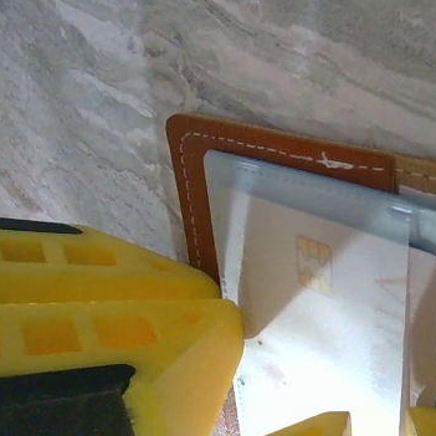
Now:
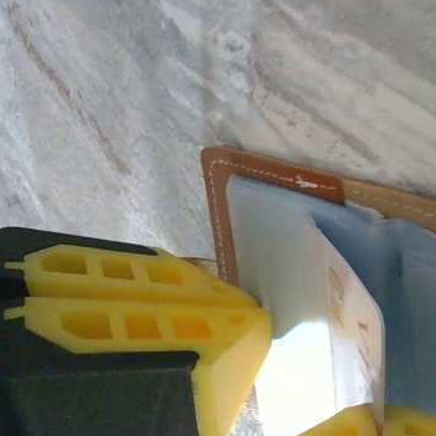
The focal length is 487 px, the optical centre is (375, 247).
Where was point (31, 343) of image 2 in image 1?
moved
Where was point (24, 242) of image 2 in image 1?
moved
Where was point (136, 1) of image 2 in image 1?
[24, 6]
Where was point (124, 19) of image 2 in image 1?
[12, 28]
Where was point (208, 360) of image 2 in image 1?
moved
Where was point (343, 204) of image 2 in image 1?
moved
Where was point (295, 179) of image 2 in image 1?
moved
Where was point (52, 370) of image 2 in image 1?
out of view
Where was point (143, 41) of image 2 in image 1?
[39, 54]
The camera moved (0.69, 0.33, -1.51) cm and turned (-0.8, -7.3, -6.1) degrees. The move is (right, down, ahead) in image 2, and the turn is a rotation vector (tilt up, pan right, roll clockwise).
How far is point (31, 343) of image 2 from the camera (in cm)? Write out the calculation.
Match in image 1: it moved, so can't triangulate
Estimated depth ≈ 9.6 cm
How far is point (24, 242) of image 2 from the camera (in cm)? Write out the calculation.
Match in image 1: it moved, so can't triangulate
Estimated depth ≈ 12.4 cm
